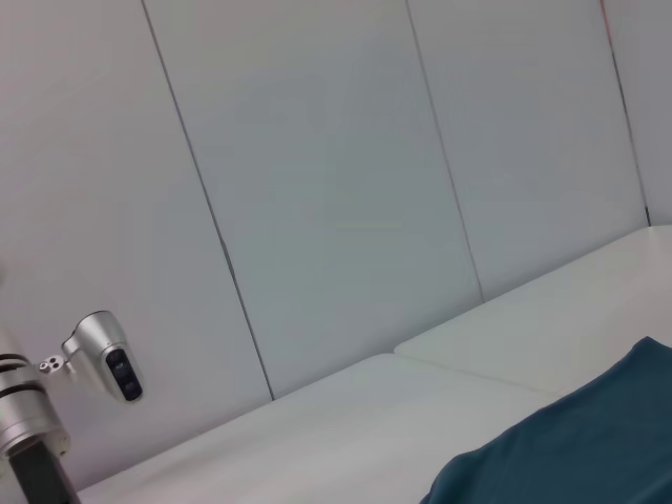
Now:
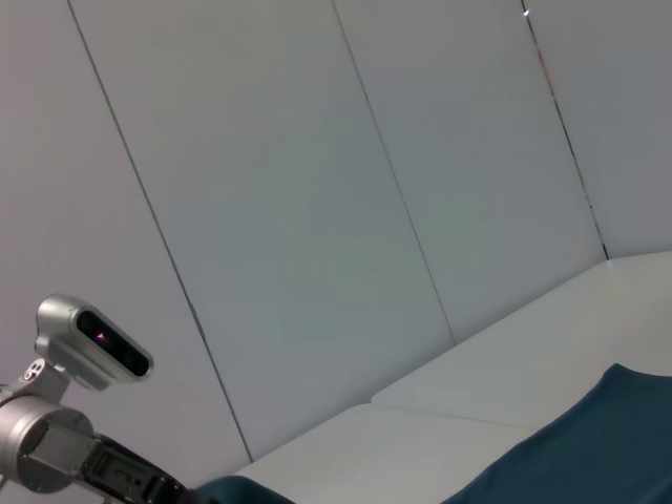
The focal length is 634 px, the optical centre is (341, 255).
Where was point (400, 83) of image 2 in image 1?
[450, 25]
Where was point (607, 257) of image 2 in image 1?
[649, 222]
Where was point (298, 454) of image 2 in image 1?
[319, 396]
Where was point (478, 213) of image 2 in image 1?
[519, 168]
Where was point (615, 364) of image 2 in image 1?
[646, 338]
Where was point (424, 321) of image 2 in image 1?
[454, 275]
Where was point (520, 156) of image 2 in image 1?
[569, 111]
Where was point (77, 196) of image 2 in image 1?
[114, 126]
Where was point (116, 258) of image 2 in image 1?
[150, 192]
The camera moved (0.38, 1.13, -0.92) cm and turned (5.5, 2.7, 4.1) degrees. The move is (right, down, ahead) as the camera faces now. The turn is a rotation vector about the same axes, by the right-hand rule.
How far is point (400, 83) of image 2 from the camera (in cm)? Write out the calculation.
In image 1: (450, 25)
Lens distortion: small
Without the rotation = (450, 25) rotated by (-5.5, -2.7, -4.1) degrees = (403, 87)
Shift in y = 87 - 83 = 4 px, too small to triangulate
Depth by eye ≈ 104.5 cm
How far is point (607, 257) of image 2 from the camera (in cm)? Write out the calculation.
In image 1: (649, 222)
Lens distortion: small
Without the rotation = (649, 222) rotated by (-5.5, -2.7, -4.1) degrees = (611, 263)
Shift in y = 263 - 257 = 6 px, too small to triangulate
Depth by eye ≈ 122.5 cm
